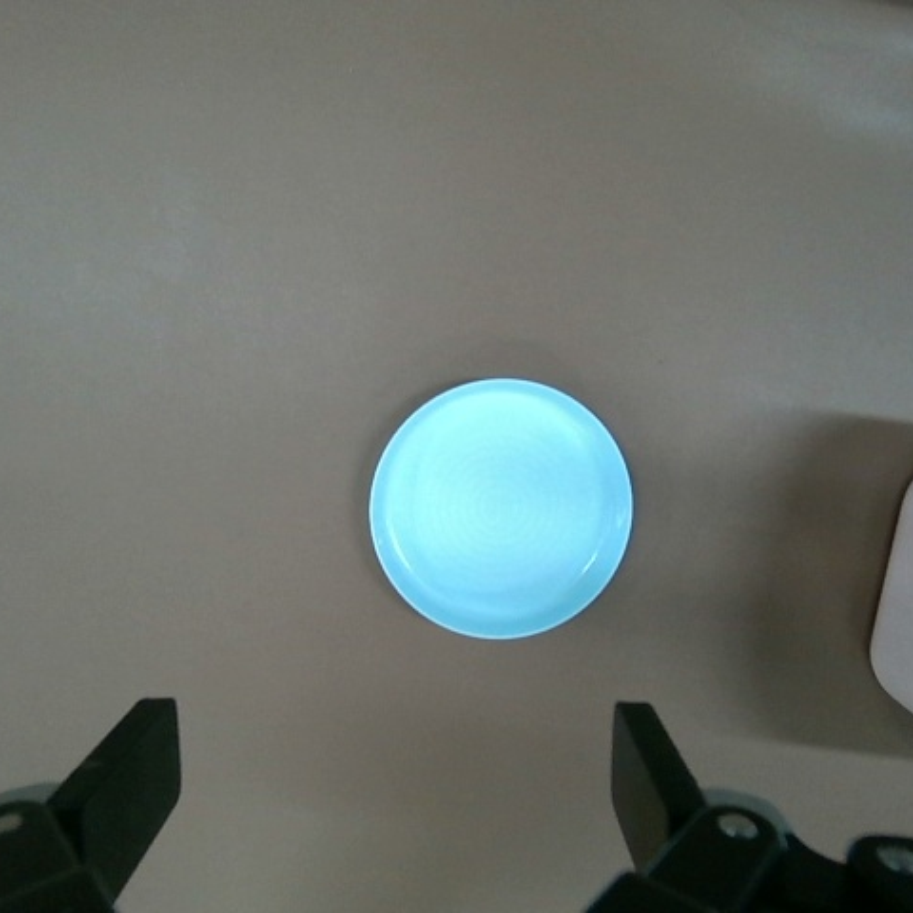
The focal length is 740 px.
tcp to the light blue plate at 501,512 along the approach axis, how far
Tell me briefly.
Approximately 37.2 cm.
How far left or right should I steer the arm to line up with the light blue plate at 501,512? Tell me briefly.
For the light blue plate at 501,512: 5.3 cm right.
